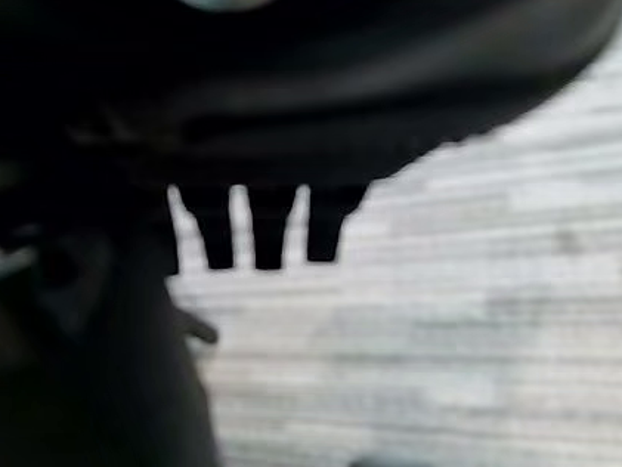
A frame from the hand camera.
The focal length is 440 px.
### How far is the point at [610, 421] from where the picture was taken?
Approx. 0.480 metres

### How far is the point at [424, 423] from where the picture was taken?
Approx. 0.526 metres

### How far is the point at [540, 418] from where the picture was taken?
Approx. 0.498 metres

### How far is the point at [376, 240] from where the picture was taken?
Approx. 0.639 metres

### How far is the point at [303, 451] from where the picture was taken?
Approx. 0.550 metres

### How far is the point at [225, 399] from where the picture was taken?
Approx. 0.609 metres

